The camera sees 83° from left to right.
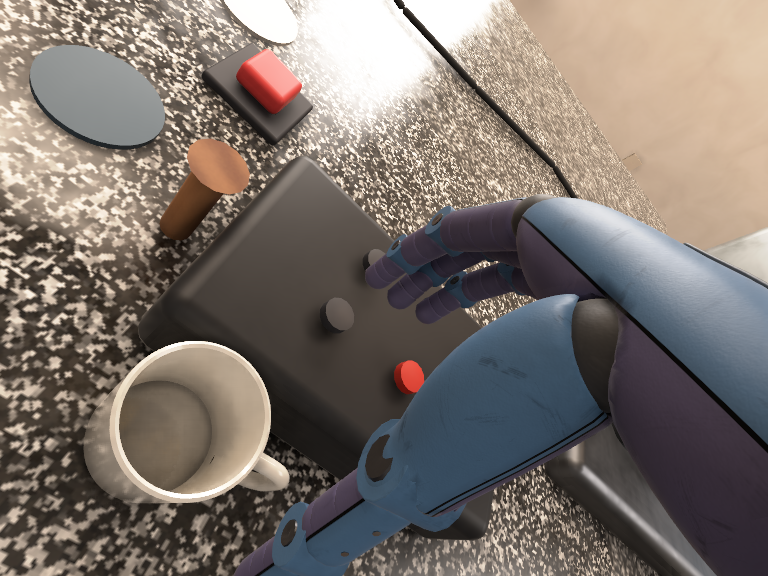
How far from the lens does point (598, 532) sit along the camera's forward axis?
0.610 m

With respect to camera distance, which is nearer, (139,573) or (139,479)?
(139,479)

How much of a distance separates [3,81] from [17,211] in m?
0.106

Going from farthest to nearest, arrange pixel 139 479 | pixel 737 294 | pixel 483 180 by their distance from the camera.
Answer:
pixel 483 180 → pixel 139 479 → pixel 737 294

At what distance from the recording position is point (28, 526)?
24.3 cm

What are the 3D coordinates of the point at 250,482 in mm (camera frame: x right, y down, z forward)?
(-91, 133, 298)

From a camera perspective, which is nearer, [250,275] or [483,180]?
[250,275]

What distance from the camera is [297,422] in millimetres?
311

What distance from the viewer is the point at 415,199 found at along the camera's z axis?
614 mm

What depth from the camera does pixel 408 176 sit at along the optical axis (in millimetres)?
624

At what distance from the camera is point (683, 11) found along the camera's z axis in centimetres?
294.2

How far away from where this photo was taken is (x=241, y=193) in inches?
16.58

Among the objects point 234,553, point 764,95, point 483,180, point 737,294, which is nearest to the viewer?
point 737,294

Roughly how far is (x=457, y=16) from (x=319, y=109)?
25.67 inches

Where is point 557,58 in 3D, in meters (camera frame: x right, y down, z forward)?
(1.334, -1.764, 3.362)

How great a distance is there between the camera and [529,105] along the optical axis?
1.109 m

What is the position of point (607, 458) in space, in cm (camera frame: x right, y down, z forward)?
(30.7, 23.4, 60.1)

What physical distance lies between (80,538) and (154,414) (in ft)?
0.251

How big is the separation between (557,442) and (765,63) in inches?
164.81

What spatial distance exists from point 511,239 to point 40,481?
11.57 inches

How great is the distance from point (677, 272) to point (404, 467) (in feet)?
0.221

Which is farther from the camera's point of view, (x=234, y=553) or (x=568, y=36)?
(x=568, y=36)

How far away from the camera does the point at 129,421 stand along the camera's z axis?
0.942 ft
